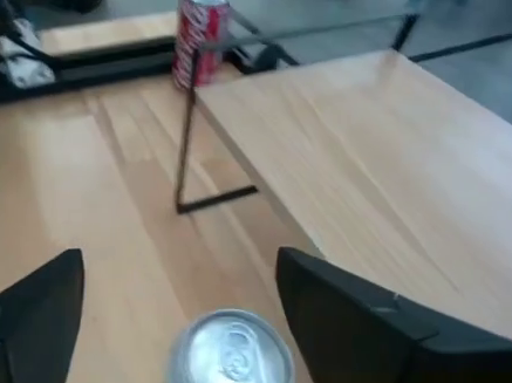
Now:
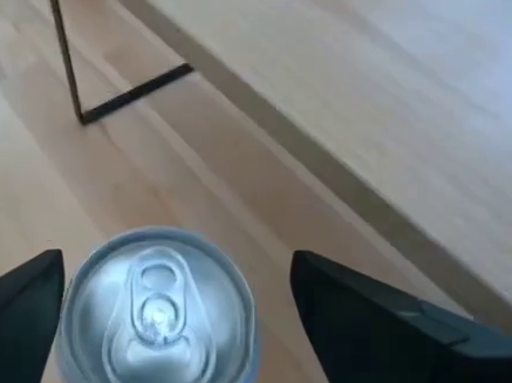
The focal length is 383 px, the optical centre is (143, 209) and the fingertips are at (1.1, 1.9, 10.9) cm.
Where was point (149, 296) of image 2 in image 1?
[231, 350]
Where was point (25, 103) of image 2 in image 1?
[137, 188]
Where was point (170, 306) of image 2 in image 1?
[243, 359]
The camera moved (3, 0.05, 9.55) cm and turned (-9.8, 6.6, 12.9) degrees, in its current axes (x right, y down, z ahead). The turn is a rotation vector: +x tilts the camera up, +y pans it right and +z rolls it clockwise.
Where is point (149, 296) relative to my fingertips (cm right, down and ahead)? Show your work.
In image 1: (231, 350)
Lens distortion: small
Without the rotation = (231, 350) rotated by (9.8, -6.6, -12.9) degrees = (203, 261)
Parallax in x = 203 - 149 = 54 px
Pixels from centre = 203 - 143 = 60 px
Depth = (focal length * move right - pixels from centre * move ahead) / parallax = (383 * 3 - 60 * 9.55) / 54 = (1149 - 573) / 54 = 576 / 54 = 10.7 cm
Right of the camera = (x - centre x) * depth / focal length = (149 - 143) * 10.7 / 383 = 0.2 cm
Down from the camera = (y - centre y) * depth / focal length = (296 - 209) * 10.7 / 383 = 2.4 cm
Offset = (right, down, depth) - fingertips = (0.2, 2.4, 10.7) - (1.1, 1.9, 10.9) = (-0.9, 0.5, -0.2) cm
Would the fingertips close on that exact spot? yes
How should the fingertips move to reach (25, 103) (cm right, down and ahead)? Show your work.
In image 1: (137, 188)
Lens distortion: small
Without the rotation = (137, 188) rotated by (9.8, -6.6, -12.9) degrees = (80, 128)
Parallax in x = 80 - 25 = 55 px
Pixels from centre = 80 - 143 = -63 px
Depth = (focal length * move right - pixels from centre * move ahead) / parallax = (383 * 3 - (-63) * 9.55) / 55 = (1149 - (-601.65)) / 55 = 1750.65 / 55 = 31.8 cm
Right of the camera = (x - centre x) * depth / focal length = (25 - 143) * 31.8 / 383 = -9.8 cm
Down from the camera = (y - centre y) * depth / focal length = (103 - 209) * 31.8 / 383 = -8.8 cm
Offset = (right, down, depth) - fingertips = (-9.8, -8.8, 31.8) - (1.1, 1.9, 10.9) = (-10.9, -10.7, 20.9) cm
Would the fingertips close on that exact spot? no
